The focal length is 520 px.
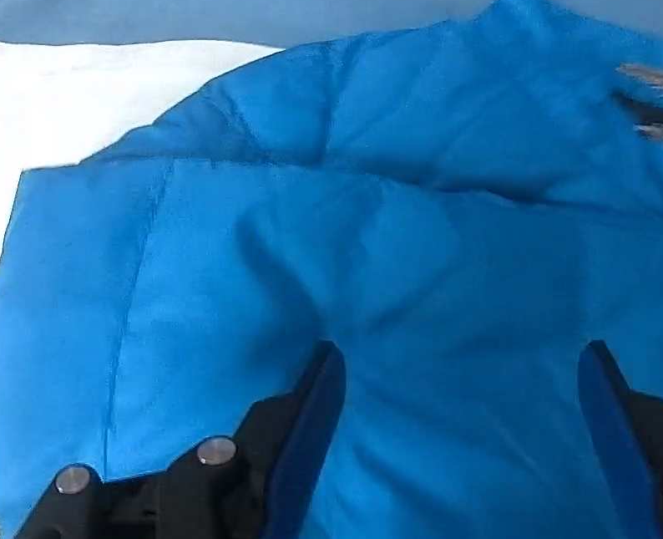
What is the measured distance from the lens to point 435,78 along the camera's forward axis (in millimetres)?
194

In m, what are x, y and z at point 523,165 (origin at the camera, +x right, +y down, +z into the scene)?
(0.072, -0.039, 0.181)

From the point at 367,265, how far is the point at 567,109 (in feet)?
0.390

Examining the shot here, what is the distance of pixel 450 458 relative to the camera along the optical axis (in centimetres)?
11.7

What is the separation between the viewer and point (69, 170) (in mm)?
158

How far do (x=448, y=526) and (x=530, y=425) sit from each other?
0.109ft

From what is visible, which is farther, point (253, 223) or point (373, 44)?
point (373, 44)

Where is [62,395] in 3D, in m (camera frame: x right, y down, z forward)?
(-0.081, 0.037, 0.133)

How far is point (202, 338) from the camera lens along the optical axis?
0.423 feet

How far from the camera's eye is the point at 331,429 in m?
0.104

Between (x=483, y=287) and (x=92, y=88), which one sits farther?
(x=92, y=88)

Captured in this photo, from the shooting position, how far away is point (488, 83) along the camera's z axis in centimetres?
19.3

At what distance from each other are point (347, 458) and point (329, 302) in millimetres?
40

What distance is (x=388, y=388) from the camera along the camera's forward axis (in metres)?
0.125

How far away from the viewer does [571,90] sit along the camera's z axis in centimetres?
19.1

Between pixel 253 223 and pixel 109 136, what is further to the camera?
pixel 109 136

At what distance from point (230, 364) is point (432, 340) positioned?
2.04 inches

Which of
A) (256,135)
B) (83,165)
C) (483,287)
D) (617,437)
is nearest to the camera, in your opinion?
(617,437)

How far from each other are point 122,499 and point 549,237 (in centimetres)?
12.9

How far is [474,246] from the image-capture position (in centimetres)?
13.9

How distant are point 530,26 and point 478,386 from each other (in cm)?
17.1

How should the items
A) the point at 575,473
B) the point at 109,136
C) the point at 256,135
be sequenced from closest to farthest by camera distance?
1. the point at 575,473
2. the point at 256,135
3. the point at 109,136

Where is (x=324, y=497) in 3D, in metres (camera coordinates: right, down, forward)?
(-0.004, 0.056, 0.118)
